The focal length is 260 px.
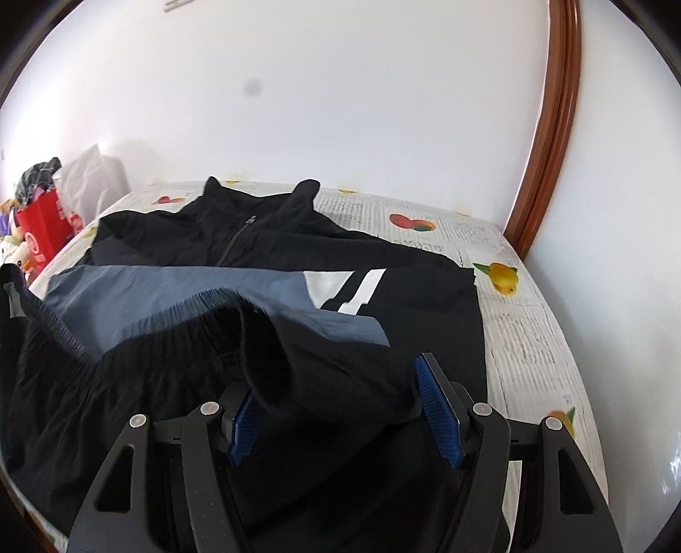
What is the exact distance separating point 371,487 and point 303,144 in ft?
1.445

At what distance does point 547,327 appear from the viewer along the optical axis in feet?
0.880

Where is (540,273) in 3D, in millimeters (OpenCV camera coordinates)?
(385, -28, 406)

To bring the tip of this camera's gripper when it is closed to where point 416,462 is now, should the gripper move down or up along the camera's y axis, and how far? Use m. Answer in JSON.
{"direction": "down", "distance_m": 0.072}

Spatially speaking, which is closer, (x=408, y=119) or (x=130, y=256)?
(x=130, y=256)

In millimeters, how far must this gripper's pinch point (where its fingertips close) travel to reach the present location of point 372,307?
113

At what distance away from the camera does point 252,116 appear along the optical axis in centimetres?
34.3

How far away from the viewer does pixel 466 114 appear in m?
0.311

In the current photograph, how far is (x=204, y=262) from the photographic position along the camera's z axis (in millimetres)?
279

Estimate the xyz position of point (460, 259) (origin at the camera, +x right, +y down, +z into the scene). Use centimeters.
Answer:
(16.6, -4.1, 34.6)

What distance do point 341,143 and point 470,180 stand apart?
228 mm

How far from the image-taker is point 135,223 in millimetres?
304

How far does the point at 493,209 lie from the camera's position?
419mm

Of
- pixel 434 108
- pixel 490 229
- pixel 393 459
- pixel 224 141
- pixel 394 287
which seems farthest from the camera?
pixel 490 229

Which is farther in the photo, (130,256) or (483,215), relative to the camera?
(483,215)

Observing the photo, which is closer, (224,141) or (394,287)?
(394,287)

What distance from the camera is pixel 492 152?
345mm

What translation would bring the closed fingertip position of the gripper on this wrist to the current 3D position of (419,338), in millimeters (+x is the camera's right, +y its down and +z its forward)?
(63, 7, 86)

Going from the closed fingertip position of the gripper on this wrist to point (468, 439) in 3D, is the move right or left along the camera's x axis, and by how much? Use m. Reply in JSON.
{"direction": "right", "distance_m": 0.035}

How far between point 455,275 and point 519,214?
278 mm

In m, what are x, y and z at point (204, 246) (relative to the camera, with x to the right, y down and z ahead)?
(-0.180, -0.053, 0.302)

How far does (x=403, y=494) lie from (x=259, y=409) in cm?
11.0

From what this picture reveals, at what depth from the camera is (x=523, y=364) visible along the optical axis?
8.93 inches

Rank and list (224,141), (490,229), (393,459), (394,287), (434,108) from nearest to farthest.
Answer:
(393,459)
(394,287)
(434,108)
(224,141)
(490,229)

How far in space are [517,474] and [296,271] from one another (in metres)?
0.284

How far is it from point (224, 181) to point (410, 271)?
376 millimetres

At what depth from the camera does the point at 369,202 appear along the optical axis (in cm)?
44.6
